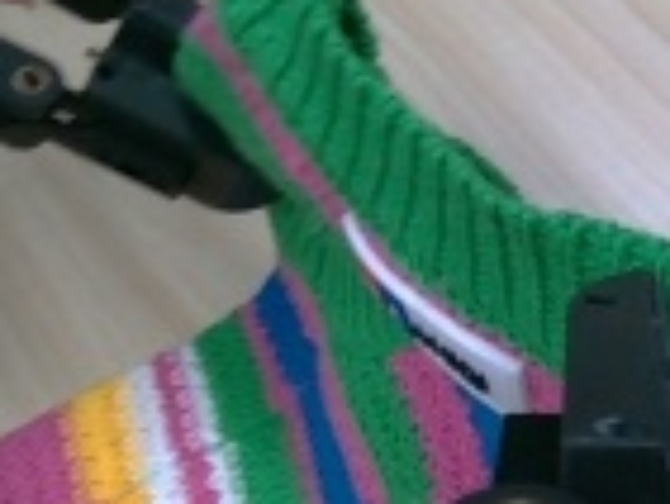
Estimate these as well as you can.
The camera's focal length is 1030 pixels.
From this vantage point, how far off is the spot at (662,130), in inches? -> 9.9 in
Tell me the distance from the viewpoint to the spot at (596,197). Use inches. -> 9.7 in
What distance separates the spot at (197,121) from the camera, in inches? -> 7.7 in
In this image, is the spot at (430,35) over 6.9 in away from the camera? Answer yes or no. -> yes
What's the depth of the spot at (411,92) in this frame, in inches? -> 11.2 in
